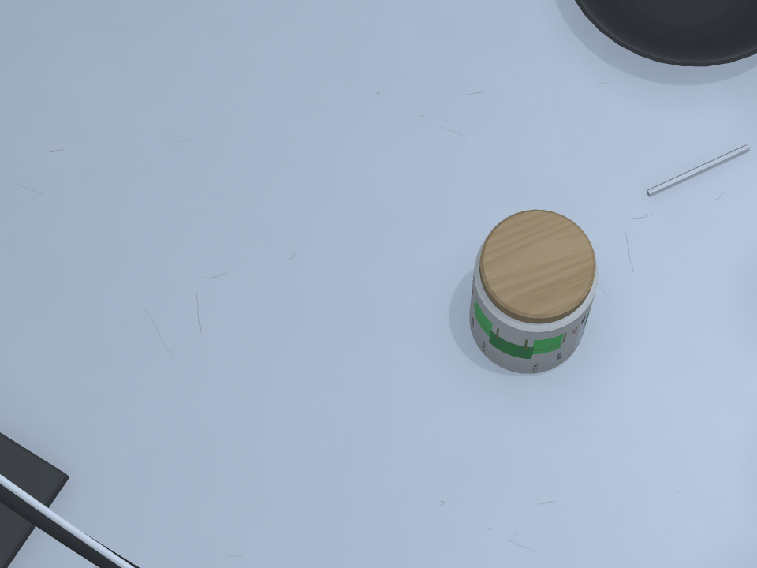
| the jar at x=532, y=291 camera range (meters) | 1.20 |
| point x=576, y=301 or point x=567, y=5 in front | point x=576, y=301 |
| point x=12, y=464 z distance from camera (meters) | 1.27 |
| point x=242, y=274 depth from viewpoint (meters) | 1.33 |
| est. distance the jar at x=532, y=291 to point x=244, y=410 (meters) | 0.23 |
| distance camera to point x=244, y=410 (meters) | 1.30 |
| point x=725, y=57 range from camera (meters) | 1.34 |
| real distance point x=242, y=274 to point x=567, y=5 (meters) | 0.31 |
